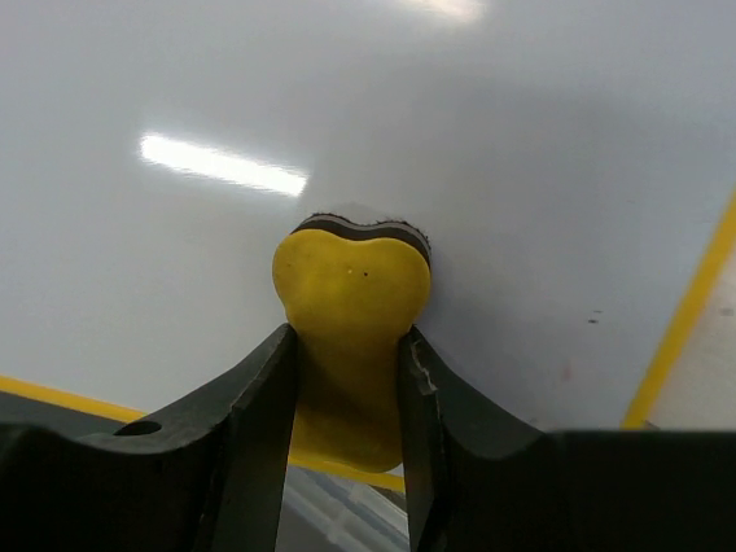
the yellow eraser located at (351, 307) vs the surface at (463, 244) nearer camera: The yellow eraser located at (351, 307).
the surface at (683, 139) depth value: 13.1 cm.
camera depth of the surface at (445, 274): 17.4 cm.
